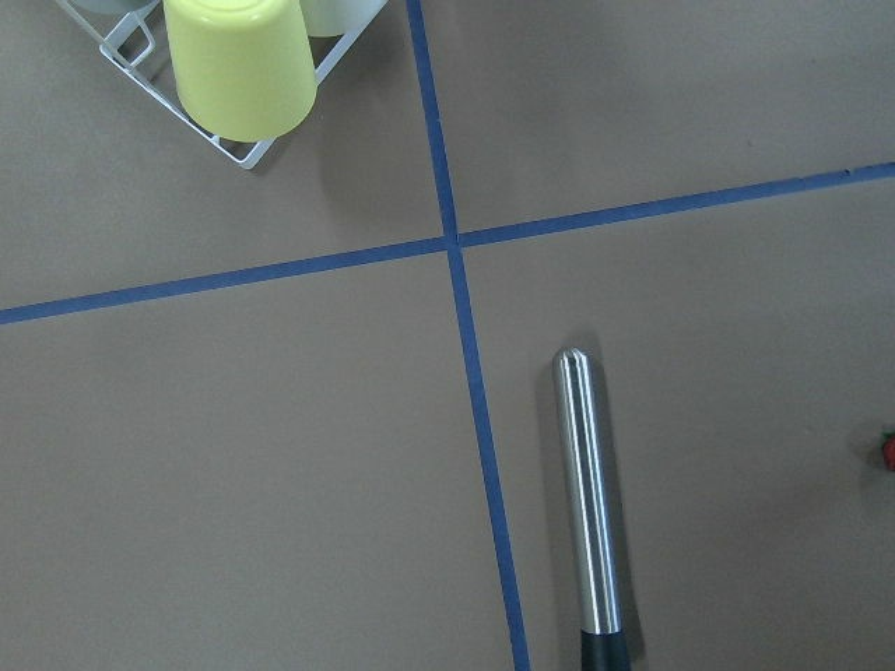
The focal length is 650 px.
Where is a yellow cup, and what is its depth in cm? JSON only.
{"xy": [241, 52], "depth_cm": 29.9}
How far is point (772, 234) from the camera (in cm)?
42.4
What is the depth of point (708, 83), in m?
0.43
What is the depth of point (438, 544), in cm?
41.8
